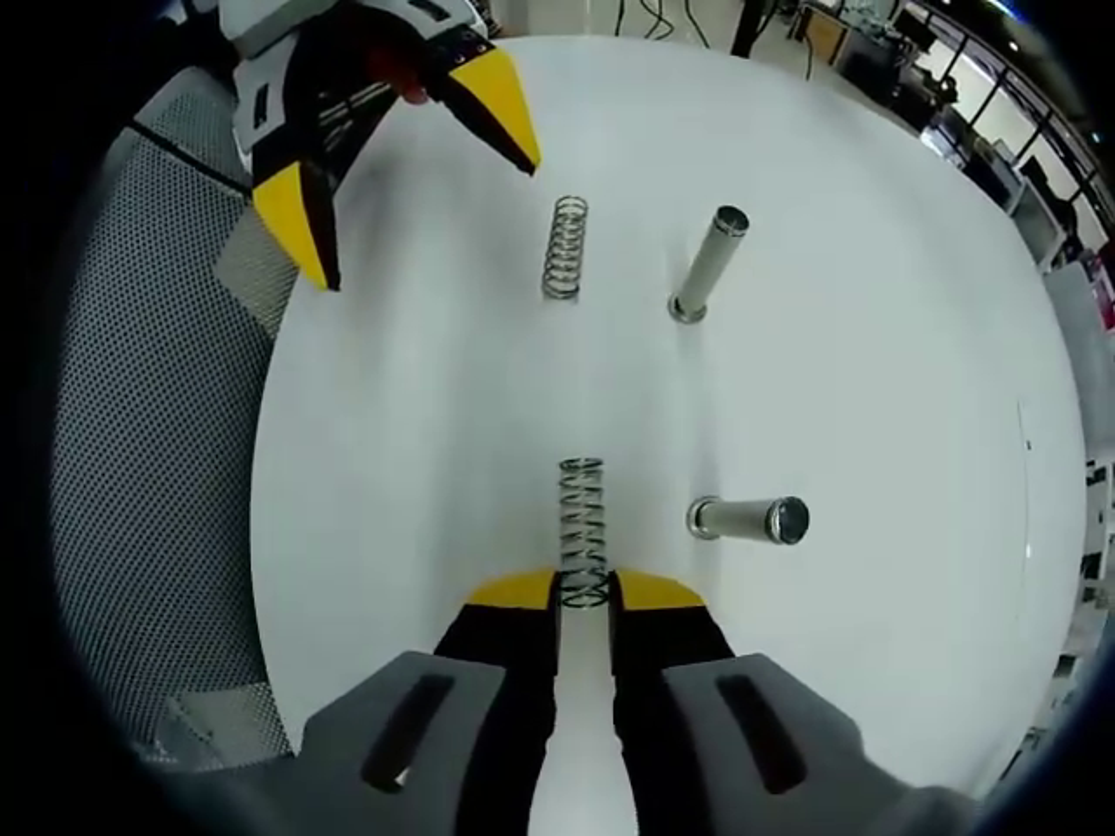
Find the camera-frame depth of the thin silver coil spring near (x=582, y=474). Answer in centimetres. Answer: Roughly 13.3 centimetres.
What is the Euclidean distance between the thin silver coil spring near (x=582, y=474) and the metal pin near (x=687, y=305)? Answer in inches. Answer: Roughly 3.2 inches.
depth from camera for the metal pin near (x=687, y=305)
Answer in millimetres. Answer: Roughly 143 millimetres.
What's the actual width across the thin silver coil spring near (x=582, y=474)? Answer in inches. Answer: Roughly 0.6 inches.
